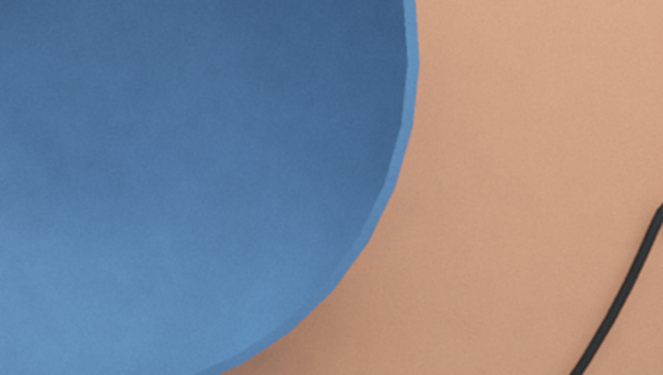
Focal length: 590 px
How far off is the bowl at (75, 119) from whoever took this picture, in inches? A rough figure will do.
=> 7
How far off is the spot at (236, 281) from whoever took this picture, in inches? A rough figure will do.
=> 7
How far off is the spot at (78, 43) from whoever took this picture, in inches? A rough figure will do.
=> 7
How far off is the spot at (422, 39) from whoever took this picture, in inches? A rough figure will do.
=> 8
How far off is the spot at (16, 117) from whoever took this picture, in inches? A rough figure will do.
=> 7
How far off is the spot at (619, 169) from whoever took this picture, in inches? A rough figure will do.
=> 8
